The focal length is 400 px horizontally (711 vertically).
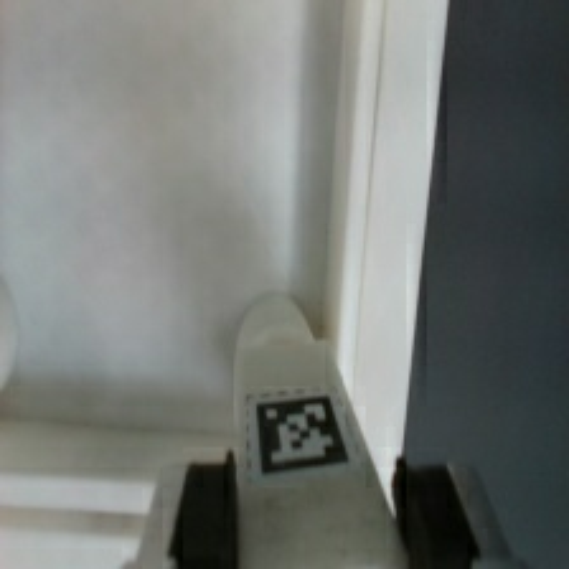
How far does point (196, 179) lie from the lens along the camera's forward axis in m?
0.15

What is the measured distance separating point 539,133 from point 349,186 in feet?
0.31

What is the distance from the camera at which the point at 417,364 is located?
0.18 m

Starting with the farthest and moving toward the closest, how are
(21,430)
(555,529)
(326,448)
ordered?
(555,529)
(21,430)
(326,448)

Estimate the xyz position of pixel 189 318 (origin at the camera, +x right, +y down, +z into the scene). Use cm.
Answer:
(-4.0, 0.9, 16.0)

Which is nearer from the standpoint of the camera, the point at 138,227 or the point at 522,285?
the point at 138,227

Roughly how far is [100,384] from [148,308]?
1.01 inches

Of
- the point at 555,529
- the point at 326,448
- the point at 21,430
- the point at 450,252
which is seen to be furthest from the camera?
the point at 555,529

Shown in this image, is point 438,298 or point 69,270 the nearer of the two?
point 69,270

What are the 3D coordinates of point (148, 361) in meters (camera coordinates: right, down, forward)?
(-0.056, 0.018, 0.160)

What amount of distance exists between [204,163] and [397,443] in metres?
0.09

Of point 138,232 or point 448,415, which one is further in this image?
point 448,415

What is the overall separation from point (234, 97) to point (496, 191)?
0.368 ft

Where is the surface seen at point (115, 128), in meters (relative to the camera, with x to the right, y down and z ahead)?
(-0.064, -0.032, 0.149)

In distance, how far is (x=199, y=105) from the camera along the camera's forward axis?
151 mm

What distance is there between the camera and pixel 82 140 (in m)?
0.15

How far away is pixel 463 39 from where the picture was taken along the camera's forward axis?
163 millimetres

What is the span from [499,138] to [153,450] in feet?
0.52

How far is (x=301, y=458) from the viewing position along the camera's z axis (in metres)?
0.08

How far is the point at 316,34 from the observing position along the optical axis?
154 millimetres

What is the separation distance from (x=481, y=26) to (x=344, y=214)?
0.08 metres

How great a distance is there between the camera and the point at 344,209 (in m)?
0.14

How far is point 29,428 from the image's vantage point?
153 mm
